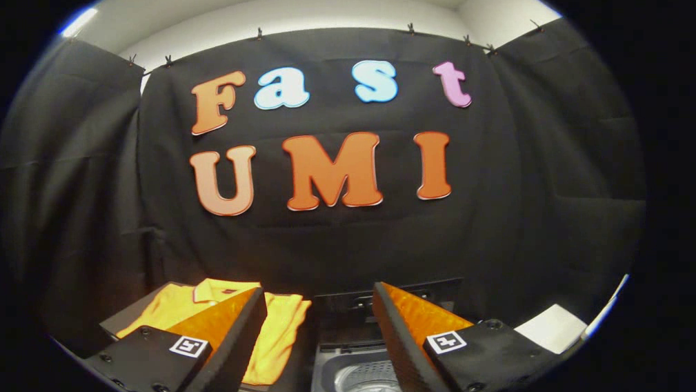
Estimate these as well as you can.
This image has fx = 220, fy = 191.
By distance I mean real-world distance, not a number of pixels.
Based on this photo, what's the distance between the point at <245, 184> and the point at <428, 112>? A rough figure will do. Write numbers in words.
Answer: Ninety-three centimetres
Depth reading at the point at <425, 55>? A rough figure will do. Write numbers in words.
Answer: Ninety-five centimetres
How far back from the lens is the point at <488, 150>? A rough figure will do. Write numbers in words.
Answer: Ninety-nine centimetres
i need the depth for the point at <428, 112>
A rough figure will do. Write numbers in words.
Answer: Ninety-five centimetres
What's the camera's distance to the point at <245, 184>? A rough figure will do. Write numbers in words.
Answer: Eighty-nine centimetres
Say the depth of the point at <148, 266>. A rough figure will do. Write numbers in words.
Answer: Seventy-two centimetres
Work out how far the point at <370, 67> is from the camera's viewpoint. A rough figure will do. Write numbers in words.
Answer: Ninety-three centimetres
From this vantage point, how far off is the point at <436, 203>? A rough figure will do. Write numbers in words.
Answer: Ninety-seven centimetres
